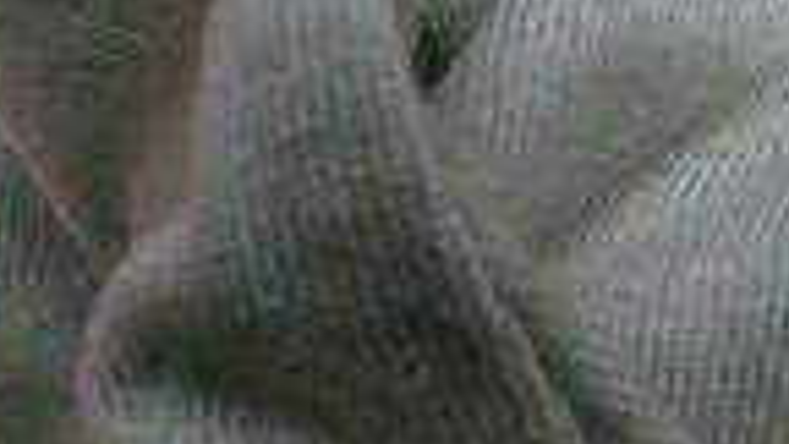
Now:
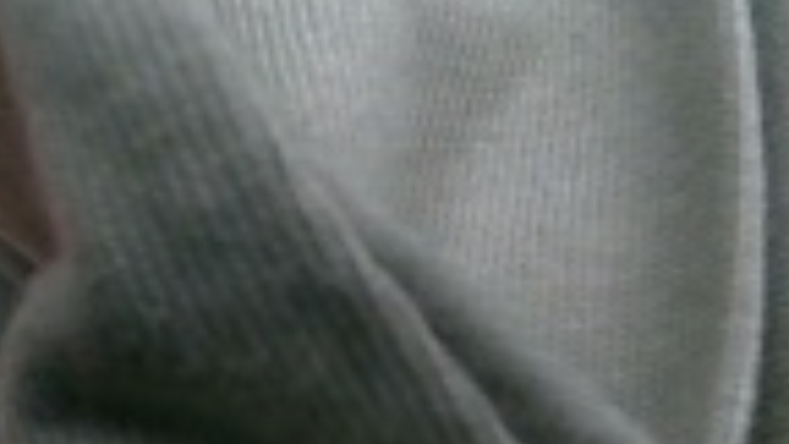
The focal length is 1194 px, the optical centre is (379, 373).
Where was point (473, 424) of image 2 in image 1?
moved
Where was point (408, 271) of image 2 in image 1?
moved
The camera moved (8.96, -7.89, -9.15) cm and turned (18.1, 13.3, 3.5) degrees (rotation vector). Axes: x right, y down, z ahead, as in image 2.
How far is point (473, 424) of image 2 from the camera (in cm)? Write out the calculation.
Same point in image 1: it moved, so can't triangulate
Depth by eye ≈ 6.0 cm
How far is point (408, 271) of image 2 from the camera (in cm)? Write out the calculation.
Same point in image 1: it moved, so can't triangulate
Depth by eye ≈ 6.1 cm
